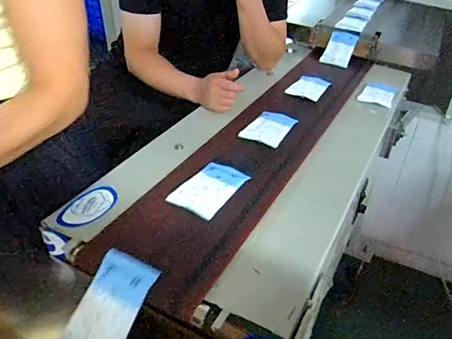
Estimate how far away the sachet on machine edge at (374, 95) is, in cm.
109.2
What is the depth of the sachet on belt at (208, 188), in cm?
70.6
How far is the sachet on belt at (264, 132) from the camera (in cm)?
88.0
